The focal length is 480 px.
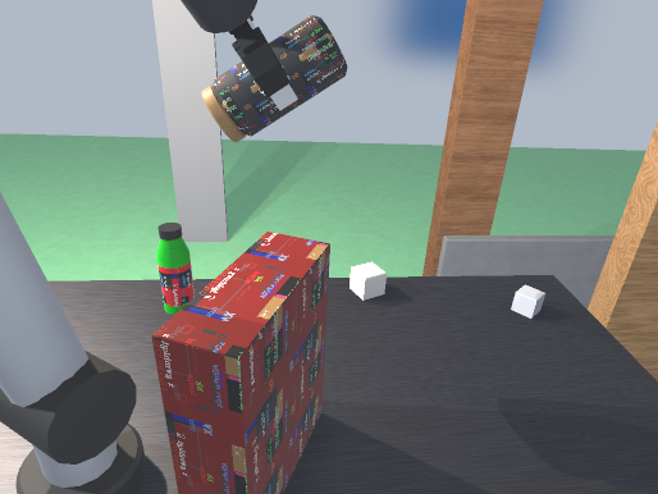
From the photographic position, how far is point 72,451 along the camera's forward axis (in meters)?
0.373

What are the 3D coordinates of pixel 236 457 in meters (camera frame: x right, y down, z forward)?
(-0.067, 0.152, 0.342)

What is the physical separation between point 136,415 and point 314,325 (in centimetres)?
24.5

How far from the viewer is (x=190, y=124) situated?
259.8cm

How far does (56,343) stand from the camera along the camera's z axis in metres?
0.353

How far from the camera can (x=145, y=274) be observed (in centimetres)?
256.1

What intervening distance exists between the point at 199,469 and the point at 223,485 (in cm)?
2.3

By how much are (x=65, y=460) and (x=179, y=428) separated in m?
0.102

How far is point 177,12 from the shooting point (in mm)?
2353

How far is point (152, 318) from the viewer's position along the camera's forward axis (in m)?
0.690

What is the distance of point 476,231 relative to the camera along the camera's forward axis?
76.67 inches

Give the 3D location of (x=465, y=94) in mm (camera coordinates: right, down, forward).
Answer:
(481, -538, 1688)

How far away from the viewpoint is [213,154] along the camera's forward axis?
2681 mm

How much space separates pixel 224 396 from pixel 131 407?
14.9 centimetres
